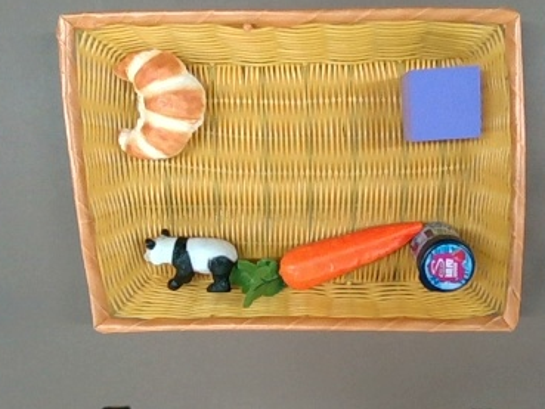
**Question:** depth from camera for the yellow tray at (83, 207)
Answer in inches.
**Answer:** about 21.0 inches

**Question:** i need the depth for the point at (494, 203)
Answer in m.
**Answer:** about 0.509 metres

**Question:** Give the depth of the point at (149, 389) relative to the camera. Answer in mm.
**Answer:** about 617 millimetres

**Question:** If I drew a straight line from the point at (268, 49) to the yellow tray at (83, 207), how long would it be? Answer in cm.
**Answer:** about 21.9 centimetres

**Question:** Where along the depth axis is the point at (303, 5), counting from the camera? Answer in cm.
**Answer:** about 54.8 centimetres

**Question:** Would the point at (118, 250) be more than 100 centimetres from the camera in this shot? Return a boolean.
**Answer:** false

